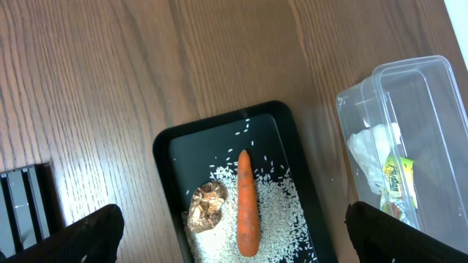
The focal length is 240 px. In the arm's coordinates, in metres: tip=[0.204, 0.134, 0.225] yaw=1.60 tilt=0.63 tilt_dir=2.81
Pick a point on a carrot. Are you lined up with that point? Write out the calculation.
Carrot: pixel (247, 209)
Going straight down, the gripper lands at: (190, 178)
Offset right in the image ≈ 0.073 m
Offset up in the image ≈ -0.039 m
Image right, in the arm's axes = (cos(yaw), sin(yaw)) = (cos(1.60), sin(1.60)) = (-0.029, 1.000)
Image up, in the arm's axes = (-sin(yaw), cos(yaw)) = (-1.000, -0.029)
Move = offset right * image right + offset up * image up = 0.073 * (-0.029, 1.000) + (-0.039) * (-1.000, -0.029) = (0.037, 0.074) m
Target = tip + move = (0.204, 0.134) + (0.037, 0.074) = (0.241, 0.208) m
Distance to move = sqrt(0.037^2 + 0.074^2) = 0.083 m
Lined up (within 0.02 m)? 0.083 >= 0.02, so no
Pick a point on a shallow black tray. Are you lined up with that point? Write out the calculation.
Shallow black tray: pixel (192, 145)
Going straight down, the gripper lands at: (190, 178)
Offset right in the image ≈ 0.001 m
Offset up in the image ≈ 0.044 m
Image right, in the arm's axes = (cos(yaw), sin(yaw)) = (cos(1.60), sin(1.60)) = (-0.029, 1.000)
Image up, in the arm's axes = (-sin(yaw), cos(yaw)) = (-1.000, -0.029)
Move = offset right * image right + offset up * image up = 0.001 * (-0.029, 1.000) + 0.044 * (-1.000, -0.029) = (-0.044, 0.000) m
Target = tip + move = (0.204, 0.134) + (-0.044, 0.000) = (0.160, 0.134) m
Distance to move = sqrt((-0.044)^2 + 0.000^2) = 0.044 m
Lined up (within 0.02 m)? 0.044 >= 0.02, so no
